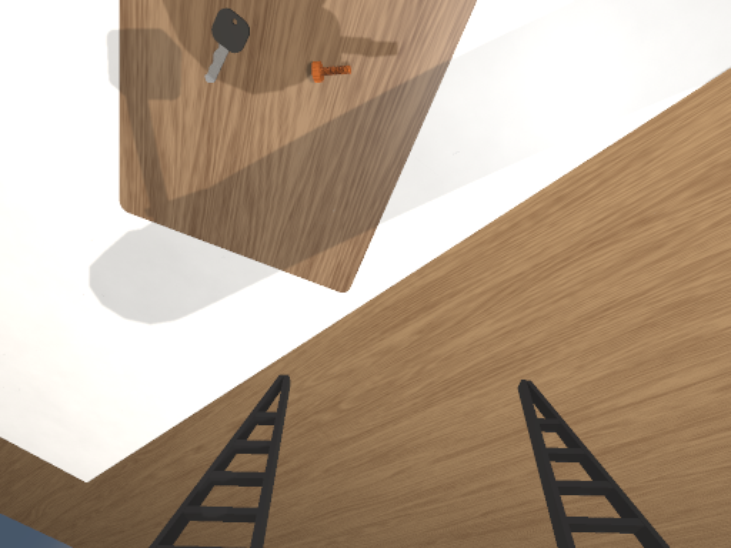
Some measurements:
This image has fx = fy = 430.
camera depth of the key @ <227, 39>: 0.32 m.
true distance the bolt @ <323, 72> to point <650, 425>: 1.97 m.
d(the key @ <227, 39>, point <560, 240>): 1.20 m.
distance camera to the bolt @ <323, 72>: 0.32 m.
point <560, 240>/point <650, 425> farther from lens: Point <650, 425>.
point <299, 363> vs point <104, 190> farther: Point <299, 363>.
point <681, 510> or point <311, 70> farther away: Point <681, 510>.
